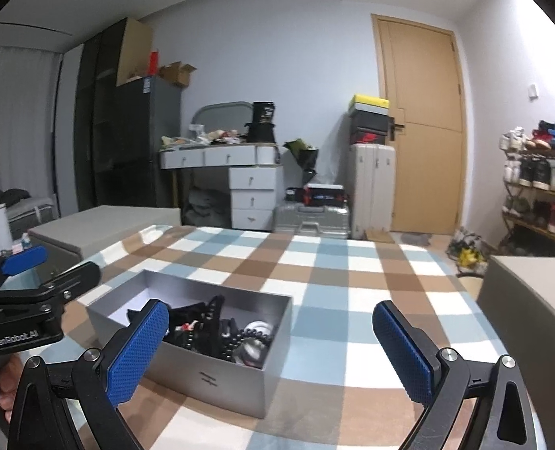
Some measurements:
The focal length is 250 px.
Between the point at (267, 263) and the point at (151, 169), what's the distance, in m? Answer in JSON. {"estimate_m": 1.78}
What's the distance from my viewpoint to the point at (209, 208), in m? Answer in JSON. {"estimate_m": 2.01}
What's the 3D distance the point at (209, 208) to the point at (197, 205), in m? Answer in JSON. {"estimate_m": 0.11}
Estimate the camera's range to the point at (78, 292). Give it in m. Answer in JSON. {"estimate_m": 0.11}
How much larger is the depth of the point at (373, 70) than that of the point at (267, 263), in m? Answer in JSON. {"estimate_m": 1.30}
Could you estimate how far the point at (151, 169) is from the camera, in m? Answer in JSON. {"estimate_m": 1.80}
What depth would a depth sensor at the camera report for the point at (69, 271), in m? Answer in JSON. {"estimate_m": 0.11}
